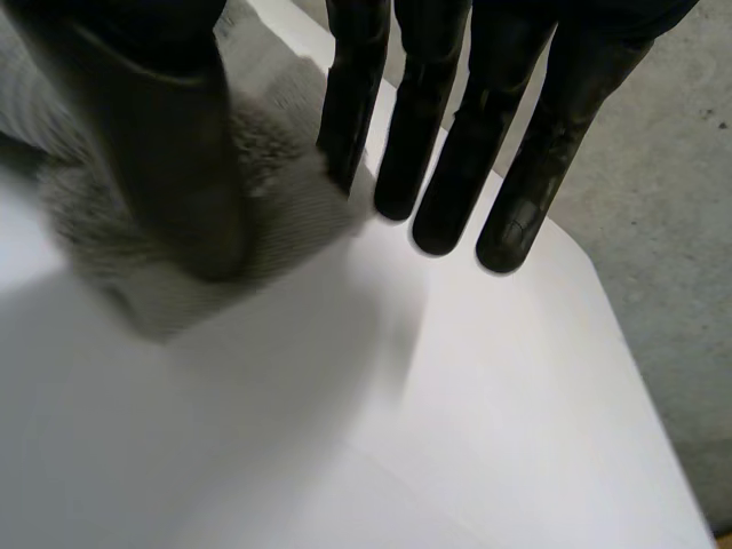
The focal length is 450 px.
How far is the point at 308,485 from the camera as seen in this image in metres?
0.123

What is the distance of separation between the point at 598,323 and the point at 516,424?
25.8cm

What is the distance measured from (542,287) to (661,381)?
1.564ft

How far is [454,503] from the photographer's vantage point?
15.3cm

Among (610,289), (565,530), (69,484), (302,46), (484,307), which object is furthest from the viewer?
(610,289)

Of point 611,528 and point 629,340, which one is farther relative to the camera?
point 629,340

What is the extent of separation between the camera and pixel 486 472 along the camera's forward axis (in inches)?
6.92

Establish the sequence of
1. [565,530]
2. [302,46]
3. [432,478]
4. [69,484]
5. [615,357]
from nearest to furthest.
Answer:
[69,484] → [432,478] → [565,530] → [615,357] → [302,46]

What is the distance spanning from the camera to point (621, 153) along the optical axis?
574 mm

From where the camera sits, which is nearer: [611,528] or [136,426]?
[136,426]

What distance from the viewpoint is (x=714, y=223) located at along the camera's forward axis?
0.583m

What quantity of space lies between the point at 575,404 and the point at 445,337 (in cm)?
11.4

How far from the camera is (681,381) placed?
0.690m

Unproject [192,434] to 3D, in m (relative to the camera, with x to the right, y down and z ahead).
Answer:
(-0.043, 0.041, 0.113)

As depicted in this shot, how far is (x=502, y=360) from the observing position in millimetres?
244

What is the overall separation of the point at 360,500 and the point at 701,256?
0.665 m

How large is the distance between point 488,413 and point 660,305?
0.581 meters

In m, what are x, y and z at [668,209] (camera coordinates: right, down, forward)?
(0.404, -0.080, 0.589)

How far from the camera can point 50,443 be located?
94 millimetres

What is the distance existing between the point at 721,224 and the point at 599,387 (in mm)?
423

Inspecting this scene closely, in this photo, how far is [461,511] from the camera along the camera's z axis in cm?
15.3

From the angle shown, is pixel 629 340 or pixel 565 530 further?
pixel 629 340

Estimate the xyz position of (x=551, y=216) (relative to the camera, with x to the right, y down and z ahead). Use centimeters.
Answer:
(26.7, -7.6, 63.1)
